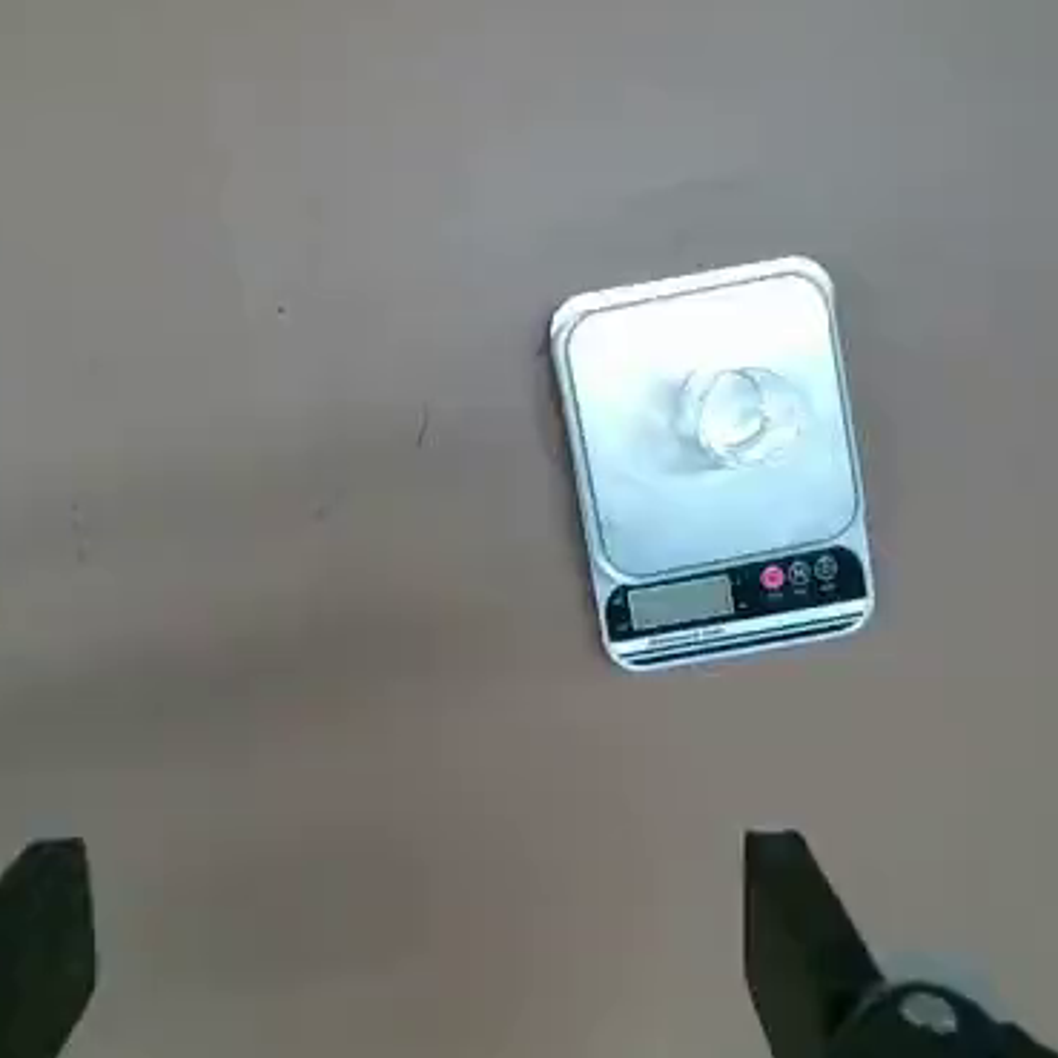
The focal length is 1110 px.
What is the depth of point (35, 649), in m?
0.61
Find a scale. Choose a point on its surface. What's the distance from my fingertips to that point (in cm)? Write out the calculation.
Where the fingertips would meet: at (427, 841), depth: about 15.6 cm
Scale: at (703, 388), depth: about 56.0 cm
Forward = object depth - fingertip depth = 56.0 - 15.6 = 40.4 cm
Right of the fingertips: about 11.7 cm
Down from the fingertips: about -8.7 cm
Straight-line distance = sqrt(forward^2 + right^2 + down^2) = sqrt(40.4^2 + 11.7^2 + (-8.7)^2) = 43.0 cm
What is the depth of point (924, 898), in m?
0.63
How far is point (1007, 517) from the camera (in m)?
0.60
